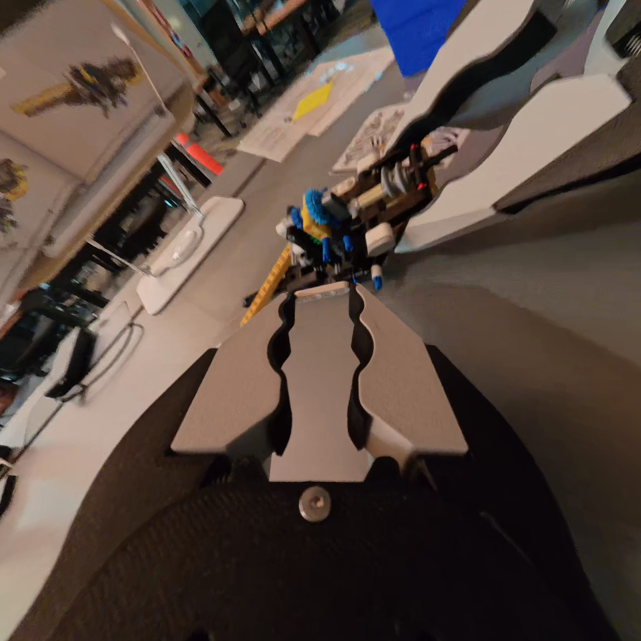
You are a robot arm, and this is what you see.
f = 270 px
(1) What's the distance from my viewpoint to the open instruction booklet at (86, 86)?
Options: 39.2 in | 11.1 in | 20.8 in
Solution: 11.1 in
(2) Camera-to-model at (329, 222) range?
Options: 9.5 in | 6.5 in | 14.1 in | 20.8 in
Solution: 6.5 in
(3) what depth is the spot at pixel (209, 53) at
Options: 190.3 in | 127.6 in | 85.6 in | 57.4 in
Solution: 190.3 in
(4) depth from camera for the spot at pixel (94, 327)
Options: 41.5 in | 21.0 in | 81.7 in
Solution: 21.0 in
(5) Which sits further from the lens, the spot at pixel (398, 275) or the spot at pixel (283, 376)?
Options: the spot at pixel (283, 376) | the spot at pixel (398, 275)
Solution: the spot at pixel (398, 275)
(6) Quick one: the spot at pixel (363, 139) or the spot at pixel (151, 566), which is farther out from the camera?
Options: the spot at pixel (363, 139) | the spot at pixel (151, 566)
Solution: the spot at pixel (363, 139)
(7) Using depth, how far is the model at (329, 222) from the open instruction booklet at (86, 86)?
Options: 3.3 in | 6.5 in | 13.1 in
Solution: 13.1 in
